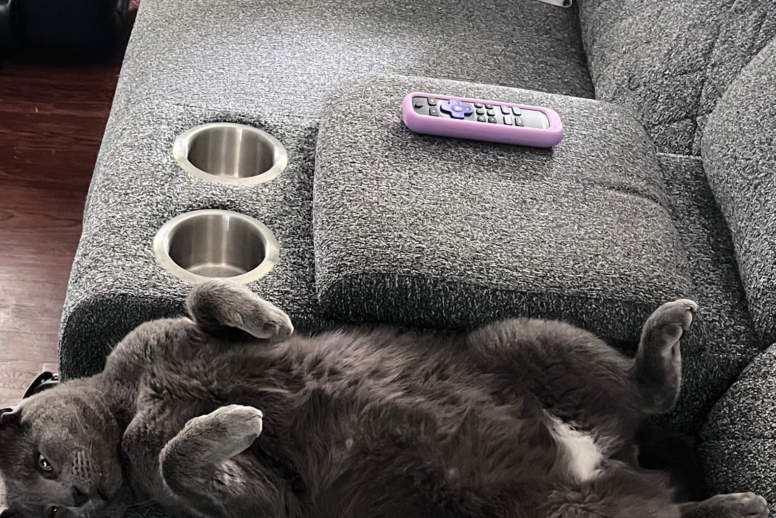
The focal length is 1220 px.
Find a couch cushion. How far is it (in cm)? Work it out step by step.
Location: (491, 217)
Edge pixels: (316, 195), (682, 246)
Size in pixels = √((682 − 316)² + (246 − 195)²) = 370 px
Actual size ≈ 30.4 cm
Distance = focal length × actual size ÷ size in pixels = 1220 × 30.4 ÷ 370 = 100.2 cm
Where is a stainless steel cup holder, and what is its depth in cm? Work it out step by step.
Location: (216, 247)
Edge pixels: (153, 244), (279, 249)
Size in pixels = √((279 − 153)² + (249 − 244)²) = 126 px
Actual size ≈ 11.2 cm
Distance = focal length × actual size ÷ size in pixels = 1220 × 11.2 ÷ 126 = 108.4 cm
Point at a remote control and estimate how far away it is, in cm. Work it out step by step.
Location: (481, 120)
Edge pixels: (401, 109), (562, 130)
Size in pixels = √((562 − 401)² + (130 − 109)²) = 162 px
Actual size ≈ 14.3 cm
Distance = focal length × actual size ÷ size in pixels = 1220 × 14.3 ÷ 162 = 107.7 cm
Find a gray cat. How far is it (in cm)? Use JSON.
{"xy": [369, 442], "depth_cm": 95.9}
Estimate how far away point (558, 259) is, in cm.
98.2
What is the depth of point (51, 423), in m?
0.982
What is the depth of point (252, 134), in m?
1.156
